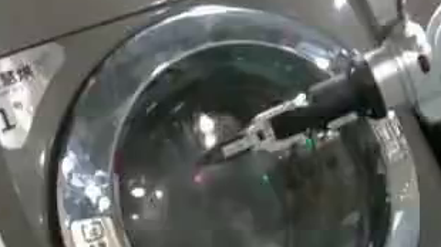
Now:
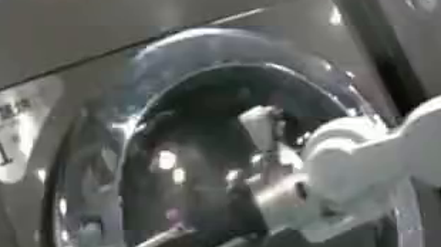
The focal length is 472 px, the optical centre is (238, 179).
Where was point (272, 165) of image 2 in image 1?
moved
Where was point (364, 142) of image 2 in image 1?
moved
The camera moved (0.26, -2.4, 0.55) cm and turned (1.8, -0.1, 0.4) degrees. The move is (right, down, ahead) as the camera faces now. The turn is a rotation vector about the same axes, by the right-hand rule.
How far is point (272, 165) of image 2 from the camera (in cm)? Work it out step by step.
Same point in image 1: it moved, so can't triangulate
Depth by eye ≈ 45.3 cm
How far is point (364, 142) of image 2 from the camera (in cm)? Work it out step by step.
Same point in image 1: it moved, so can't triangulate
Depth by eye ≈ 44.3 cm
